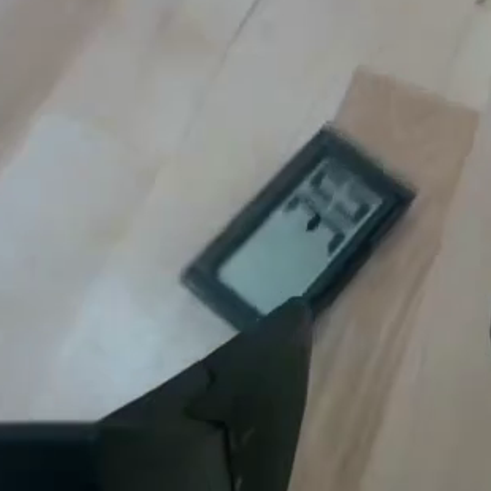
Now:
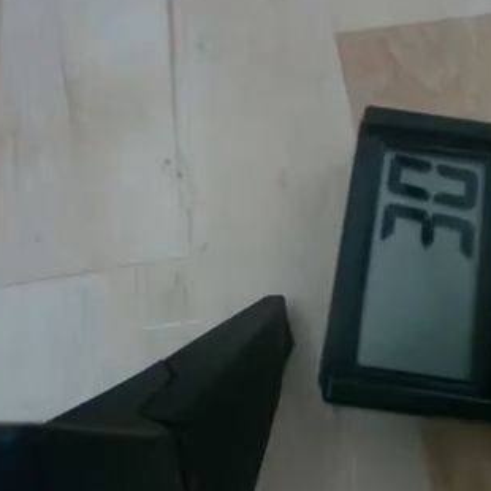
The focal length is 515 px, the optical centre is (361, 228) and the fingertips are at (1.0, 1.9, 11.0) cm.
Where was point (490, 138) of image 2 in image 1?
[388, 188]
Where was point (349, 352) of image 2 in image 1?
[212, 268]
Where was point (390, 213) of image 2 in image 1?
[299, 197]
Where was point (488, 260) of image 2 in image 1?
[337, 264]
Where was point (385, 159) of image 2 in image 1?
[321, 162]
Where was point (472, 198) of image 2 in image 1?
[358, 218]
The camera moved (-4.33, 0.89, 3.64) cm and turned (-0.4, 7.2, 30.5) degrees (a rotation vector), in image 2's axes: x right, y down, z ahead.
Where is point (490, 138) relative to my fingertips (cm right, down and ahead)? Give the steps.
Match in image 1: (388, 188)
Lens distortion: small
With the camera's turn undone = (388, 188) rotated by (0.4, -7.2, -30.5) degrees = (301, 193)
Shift in x = 301 - 490 = -189 px
Pixels from centre = 301 - 361 = -60 px
Depth = (focal length * move right - pixels from centre * move ahead) / shift = (515 * (-4.33) - (-60) * 3.64) / (-189) = (-2229.95 - (-218.4)) / (-189) = -2011.55 / (-189) = 10.6 cm
Right of the camera = (x - centre x) * depth / focal length = (490 - 361) * 10.6 / 515 = 2.7 cm
Down from the camera = (y - centre y) * depth / focal length = (138 - 228) * 10.6 / 515 = -1.9 cm
Offset = (right, down, depth) - fingertips = (2.7, -1.9, 10.6) - (1.0, 1.9, 11.0) = (1.7, -3.8, -0.4) cm
Between the fingers? no
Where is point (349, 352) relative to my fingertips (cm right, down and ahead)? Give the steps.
Match in image 1: (212, 268)
Lens distortion: small
With the camera's turn undone = (212, 268) rotated by (0.4, -7.2, -30.5) degrees = (185, 356)
Shift in x = 185 - 349 = -164 px
Pixels from centre = 185 - 361 = -176 px
Depth = (focal length * move right - pixels from centre * move ahead) / shift = (515 * (-4.33) - (-176) * 3.64) / (-164) = (-2229.95 - (-640.64)) / (-164) = -1589.31 / (-164) = 9.7 cm
Right of the camera = (x - centre x) * depth / focal length = (349 - 361) * 9.7 / 515 = -0.2 cm
Down from the camera = (y - centre y) * depth / focal length = (352 - 228) * 9.7 / 515 = 2.3 cm
Offset = (right, down, depth) - fingertips = (-0.2, 2.3, 9.7) - (1.0, 1.9, 11.0) = (-1.2, 0.4, -1.3) cm
Between the fingers? yes
